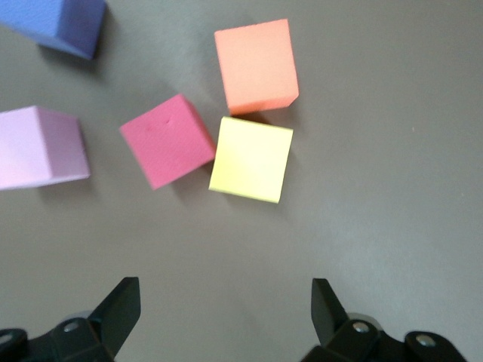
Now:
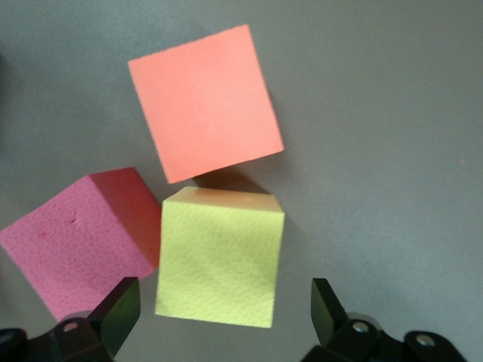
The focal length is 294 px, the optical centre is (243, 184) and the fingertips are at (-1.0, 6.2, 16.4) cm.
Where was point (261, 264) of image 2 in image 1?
[276, 164]
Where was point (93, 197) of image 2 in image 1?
[181, 108]
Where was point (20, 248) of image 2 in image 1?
[134, 136]
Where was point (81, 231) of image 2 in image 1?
[172, 129]
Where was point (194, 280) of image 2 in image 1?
[235, 168]
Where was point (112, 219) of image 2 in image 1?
[191, 123]
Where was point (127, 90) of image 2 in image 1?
[196, 54]
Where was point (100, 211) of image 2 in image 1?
[184, 117]
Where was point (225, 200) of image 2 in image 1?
[259, 124]
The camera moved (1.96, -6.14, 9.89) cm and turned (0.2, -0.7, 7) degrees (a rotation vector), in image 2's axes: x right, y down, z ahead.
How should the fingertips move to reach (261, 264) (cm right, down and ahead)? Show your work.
Match in image 1: (276, 164)
Lens distortion: small
Without the rotation = (276, 164) rotated by (-0.2, 0.7, -7) degrees = (277, 161)
Parallax in y = 161 − 264 = -103 px
Pixels from centre = 161 − 184 = -23 px
Depth = (focal length × move down − pixels from centre × move ahead) / parallax = (294 × (-6.14) − (-23) × 9.89) / (-103) = (-1805.16 − (-227.47)) / (-103) = -1577.69 / (-103) = 15.3 cm
Right of the camera = (x − centre x) × depth / focal length = (261 − 243) × 15.3 / 294 = 0.9 cm
Down from the camera = (y − centre y) × depth / focal length = (264 − 184) × 15.3 / 294 = 4.2 cm
From the fingertips = (right, down, depth) − fingertips = (0.9, 4.2, 15.3) − (-1.0, 6.2, 16.4) = (1.9, -2.0, -1.1) cm
Between the fingers? no
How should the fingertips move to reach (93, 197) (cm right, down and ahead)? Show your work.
Match in image 1: (181, 108)
Lens distortion: small
Without the rotation = (181, 108) rotated by (-0.2, 0.7, -7) degrees = (176, 117)
Parallax in x = 176 − 93 = 83 px
Pixels from centre = 176 − 243 = -67 px
Depth = (focal length × move right − pixels from centre × move ahead) / parallax = (294 × 1.96 − (-67) × 9.89) / 83 = (576.24 − (-662.63)) / 83 = 1238.87 / 83 = 14.9 cm
Right of the camera = (x − centre x) × depth / focal length = (93 − 243) × 14.9 / 294 = -7.6 cm
Down from the camera = (y − centre y) × depth / focal length = (197 − 184) × 14.9 / 294 = 0.7 cm
From the fingertips = (right, down, depth) − fingertips = (-7.6, 0.7, 14.9) − (-1.0, 6.2, 16.4) = (-6.6, -5.5, -1.5) cm
Between the fingers? no
